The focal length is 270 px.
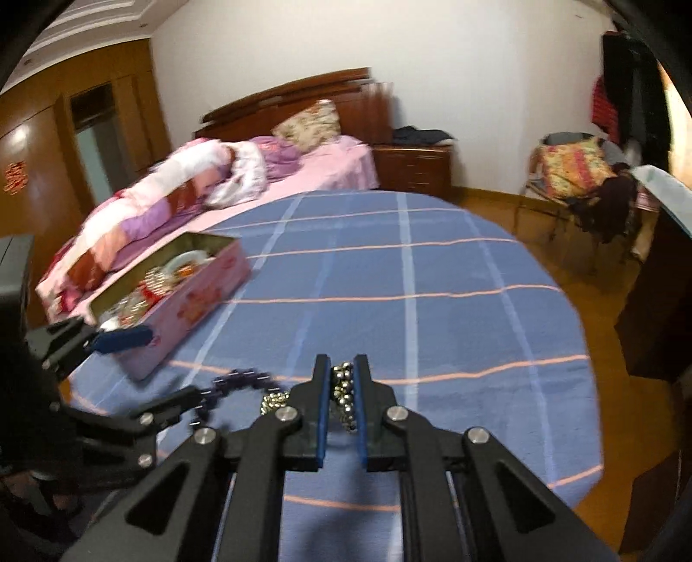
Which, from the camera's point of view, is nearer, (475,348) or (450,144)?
(475,348)

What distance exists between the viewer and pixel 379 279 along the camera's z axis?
0.263m

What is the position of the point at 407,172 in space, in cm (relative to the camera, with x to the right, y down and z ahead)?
(45.5, -80.3, 155.4)

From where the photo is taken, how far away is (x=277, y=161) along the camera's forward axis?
1.197 meters

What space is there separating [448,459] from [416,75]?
7.035ft

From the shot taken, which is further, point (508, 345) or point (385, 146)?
point (385, 146)

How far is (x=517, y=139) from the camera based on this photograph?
4.461ft

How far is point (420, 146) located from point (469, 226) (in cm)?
150.6

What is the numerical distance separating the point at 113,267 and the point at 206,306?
0.900 metres

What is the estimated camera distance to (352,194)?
440 mm

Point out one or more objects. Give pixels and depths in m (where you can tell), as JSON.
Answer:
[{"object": "chain", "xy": [343, 396]}, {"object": "pink tin", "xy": [190, 307], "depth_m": 0.244}]

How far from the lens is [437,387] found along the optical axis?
0.161 meters

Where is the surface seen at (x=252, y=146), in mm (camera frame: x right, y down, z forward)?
(-437, -766, 1161)

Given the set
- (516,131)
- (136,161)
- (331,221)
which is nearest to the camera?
(331,221)

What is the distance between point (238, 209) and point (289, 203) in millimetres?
636

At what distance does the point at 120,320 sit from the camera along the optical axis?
26.0 centimetres

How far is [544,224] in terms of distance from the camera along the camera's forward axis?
139.8cm

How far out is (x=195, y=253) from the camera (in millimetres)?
349
